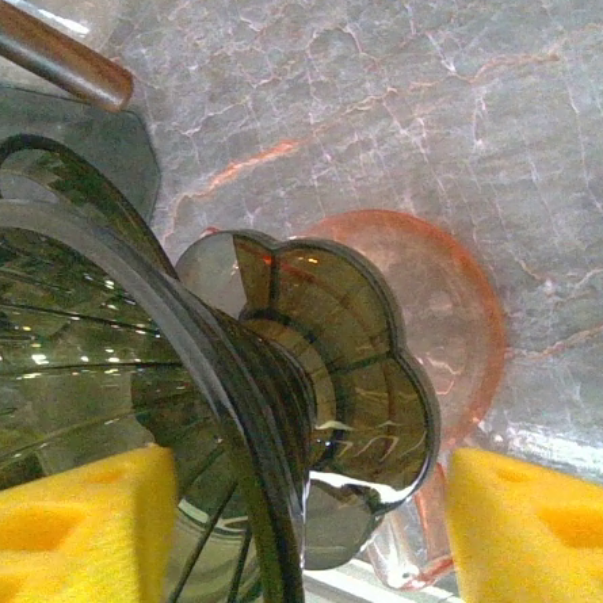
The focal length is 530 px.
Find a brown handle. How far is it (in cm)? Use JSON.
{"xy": [19, 37], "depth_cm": 21.3}
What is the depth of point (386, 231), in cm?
22.4
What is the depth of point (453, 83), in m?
0.20
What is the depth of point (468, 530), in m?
0.08
